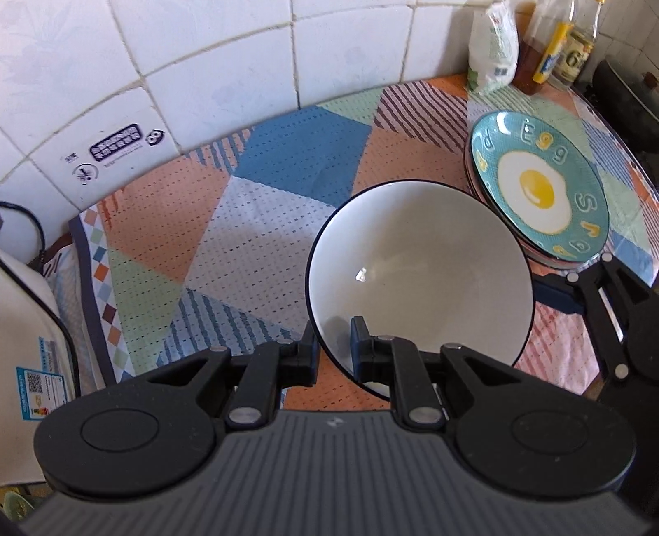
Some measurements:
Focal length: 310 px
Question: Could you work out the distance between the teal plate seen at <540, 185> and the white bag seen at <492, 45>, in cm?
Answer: 20.6 cm

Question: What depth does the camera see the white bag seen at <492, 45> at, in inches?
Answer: Estimated at 12.0 in.

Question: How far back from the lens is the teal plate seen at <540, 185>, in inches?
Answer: Estimated at 11.5 in.

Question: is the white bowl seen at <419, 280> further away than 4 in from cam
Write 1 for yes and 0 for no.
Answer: 1

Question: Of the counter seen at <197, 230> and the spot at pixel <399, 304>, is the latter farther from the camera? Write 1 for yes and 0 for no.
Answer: 0

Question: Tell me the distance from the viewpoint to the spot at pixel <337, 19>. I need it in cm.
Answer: Close to 25.4 cm.

